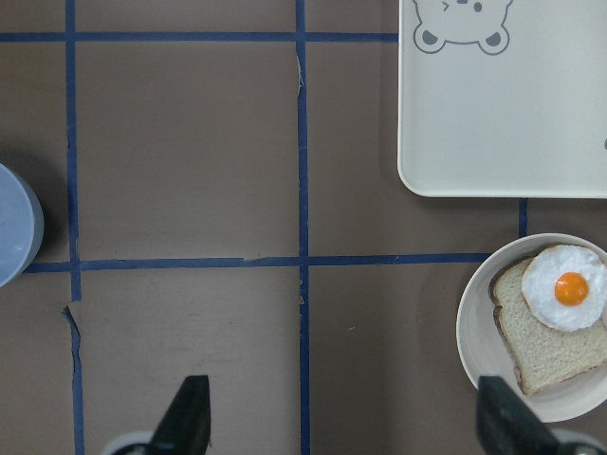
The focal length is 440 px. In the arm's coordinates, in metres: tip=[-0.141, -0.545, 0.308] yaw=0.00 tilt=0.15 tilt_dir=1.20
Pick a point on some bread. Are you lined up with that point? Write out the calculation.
Bread: at (548, 355)
Where the gripper would land: (305, 289)
Error right in the picture ≈ 0.256 m
Error up in the picture ≈ -0.074 m
Picture right, in the arm's axes = (cos(yaw), sin(yaw)) = (cos(0.00), sin(0.00)) = (1.000, 0.000)
Picture up, in the arm's axes = (-sin(yaw), cos(yaw)) = (0.000, 1.000)
Move = error right × picture right + error up × picture up = 0.256 × (1.000, 0.000) + (-0.074) × (0.000, 1.000) = (0.256, -0.074) m
New position = tip + move = (-0.141, -0.545) + (0.256, -0.074) = (0.115, -0.619) m
Distance to move = √(0.256² + (-0.074)²) = 0.266 m
Lined up (within 0.02 m)? 0.266 ≥ 0.02, so no
